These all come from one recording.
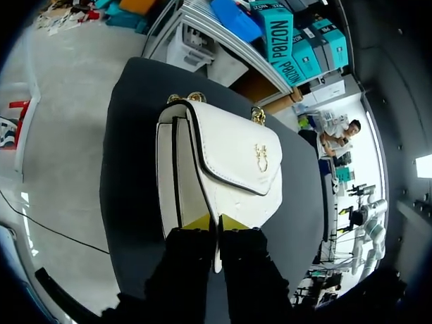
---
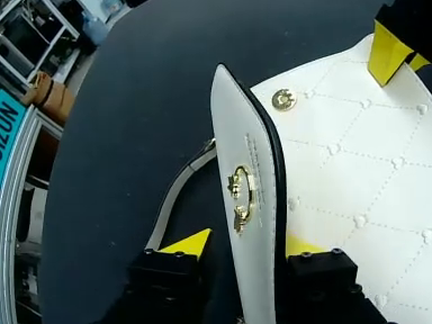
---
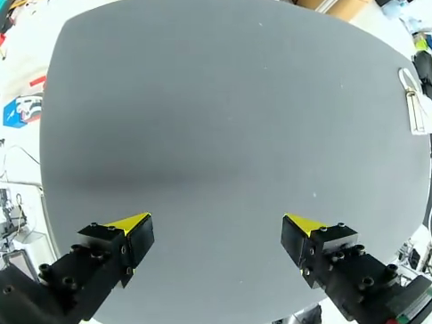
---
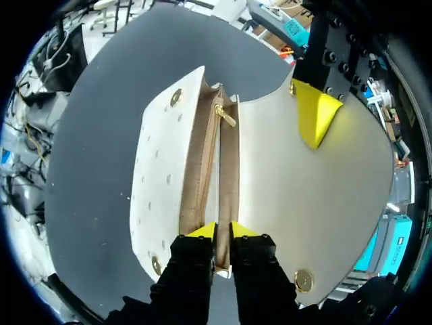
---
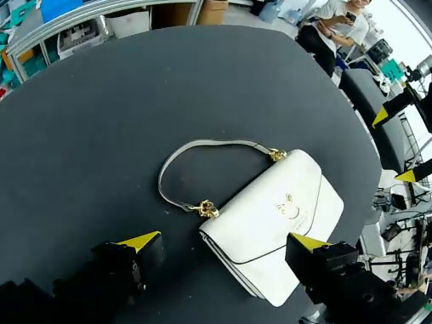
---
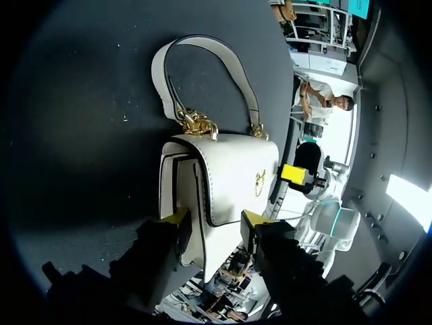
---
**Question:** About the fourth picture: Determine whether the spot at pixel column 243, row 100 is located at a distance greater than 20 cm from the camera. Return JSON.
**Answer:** {"result": true}

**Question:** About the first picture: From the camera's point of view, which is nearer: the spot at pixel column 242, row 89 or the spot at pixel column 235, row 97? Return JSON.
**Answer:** {"result": "spot at pixel column 235, row 97"}

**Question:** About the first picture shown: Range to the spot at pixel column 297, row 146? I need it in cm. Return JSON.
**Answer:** {"result_cm": 57.4}

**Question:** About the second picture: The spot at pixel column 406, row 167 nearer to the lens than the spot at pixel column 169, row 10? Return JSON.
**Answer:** {"result": true}

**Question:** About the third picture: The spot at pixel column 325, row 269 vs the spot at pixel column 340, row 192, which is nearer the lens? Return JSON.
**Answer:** {"result": "spot at pixel column 325, row 269"}

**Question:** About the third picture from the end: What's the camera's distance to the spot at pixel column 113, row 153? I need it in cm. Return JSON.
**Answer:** {"result_cm": 16.4}

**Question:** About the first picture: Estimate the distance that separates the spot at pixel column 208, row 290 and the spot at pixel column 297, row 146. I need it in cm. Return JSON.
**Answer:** {"result_cm": 60.8}

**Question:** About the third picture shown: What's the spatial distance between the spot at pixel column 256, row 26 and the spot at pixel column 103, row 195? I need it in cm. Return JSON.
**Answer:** {"result_cm": 38.3}

